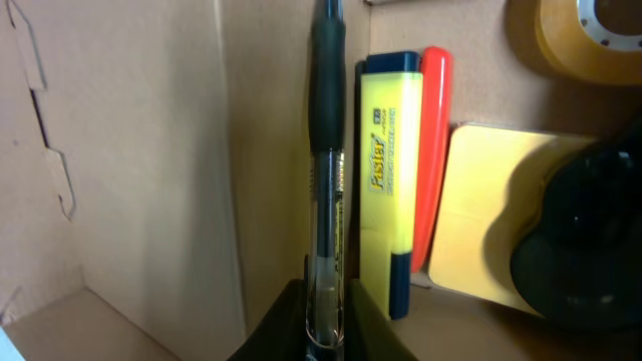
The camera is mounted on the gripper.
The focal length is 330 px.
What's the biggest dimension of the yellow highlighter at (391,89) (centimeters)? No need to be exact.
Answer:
Approximately 10 cm.
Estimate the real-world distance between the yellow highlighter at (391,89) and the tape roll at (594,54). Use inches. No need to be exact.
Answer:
About 3 in, straight-line.
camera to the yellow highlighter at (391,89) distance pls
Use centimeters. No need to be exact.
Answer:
About 12 cm from the camera.
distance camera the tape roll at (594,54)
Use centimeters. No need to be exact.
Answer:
Around 11 cm.
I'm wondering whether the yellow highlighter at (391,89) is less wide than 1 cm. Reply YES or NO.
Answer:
NO
